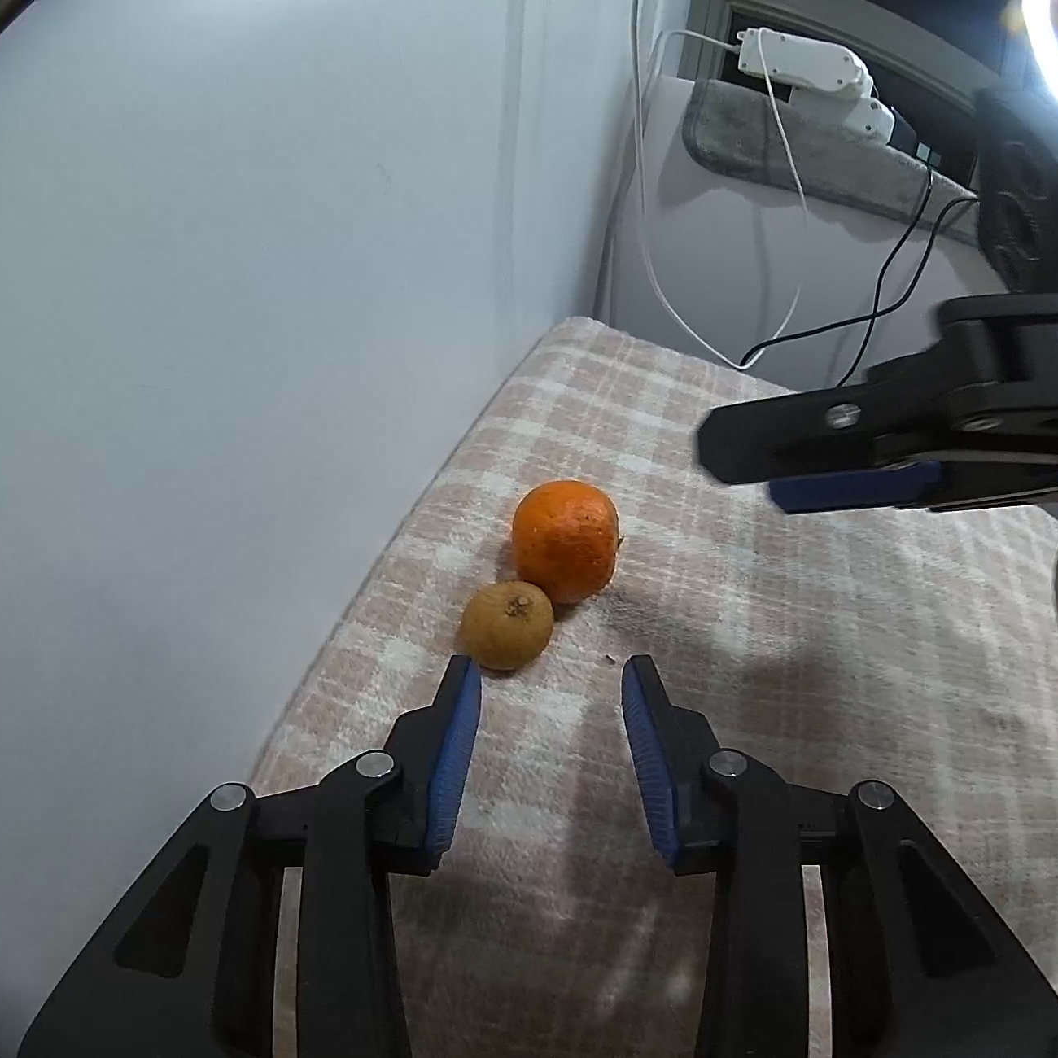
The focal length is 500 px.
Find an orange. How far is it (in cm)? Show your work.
Location: (563, 526)
Endpoints: (565, 480), (565, 603)
Apparent span = 603 - 480 = 123 px
Physical span ≈ 3.8 cm
Distance from the camera = focal length × physical span / apparent span = 500 × 3.8 / 123 = 15.4 cm
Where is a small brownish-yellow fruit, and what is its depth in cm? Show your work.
Location: (504, 630)
Endpoints: (461, 625), (553, 625)
Apparent span = 553 - 461 = 92 px
Physical span ≈ 2.6 cm
Distance from the camera = focal length × physical span / apparent span = 500 × 2.6 / 92 = 14.1 cm
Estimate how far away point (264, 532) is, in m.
0.101
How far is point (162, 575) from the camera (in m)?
0.072
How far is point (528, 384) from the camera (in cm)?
24.5
